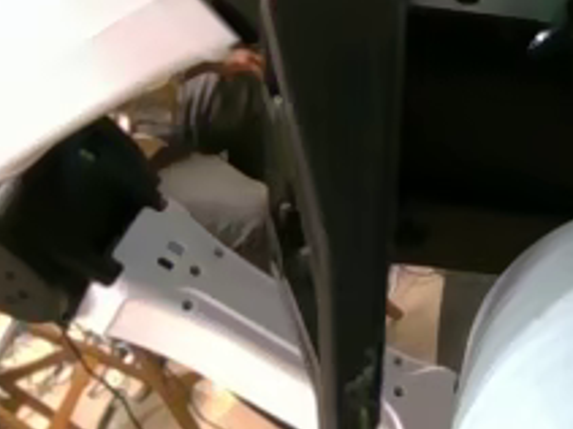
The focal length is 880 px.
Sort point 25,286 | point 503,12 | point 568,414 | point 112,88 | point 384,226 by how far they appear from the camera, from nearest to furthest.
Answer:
point 568,414 < point 384,226 < point 503,12 < point 112,88 < point 25,286

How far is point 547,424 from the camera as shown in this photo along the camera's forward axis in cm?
6.9

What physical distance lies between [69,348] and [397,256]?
253.0 cm

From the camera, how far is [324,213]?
12.1 centimetres

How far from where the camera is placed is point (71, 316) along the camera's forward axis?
0.433 m

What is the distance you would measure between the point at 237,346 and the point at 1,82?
0.162 meters

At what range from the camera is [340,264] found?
0.119m

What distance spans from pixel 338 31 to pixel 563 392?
2.91 inches

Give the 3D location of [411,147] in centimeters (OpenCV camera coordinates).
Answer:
(2.4, -1.2, 16.5)

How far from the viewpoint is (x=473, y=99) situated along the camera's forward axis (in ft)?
0.509

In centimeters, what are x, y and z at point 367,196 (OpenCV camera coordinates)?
(1.2, -0.2, 12.2)

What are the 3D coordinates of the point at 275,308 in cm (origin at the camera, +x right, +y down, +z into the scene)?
(-0.4, 4.7, 44.8)

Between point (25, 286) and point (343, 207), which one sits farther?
point (25, 286)

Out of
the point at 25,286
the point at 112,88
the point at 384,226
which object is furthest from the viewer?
the point at 25,286

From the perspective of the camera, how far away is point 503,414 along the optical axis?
0.078 m

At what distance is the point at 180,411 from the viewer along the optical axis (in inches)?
85.35

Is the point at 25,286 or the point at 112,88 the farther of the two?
the point at 25,286

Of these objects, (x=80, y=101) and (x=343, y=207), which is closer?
(x=343, y=207)

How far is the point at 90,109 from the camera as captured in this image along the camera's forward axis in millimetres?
342

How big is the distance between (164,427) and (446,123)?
2.561m

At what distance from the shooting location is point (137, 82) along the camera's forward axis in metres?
0.318
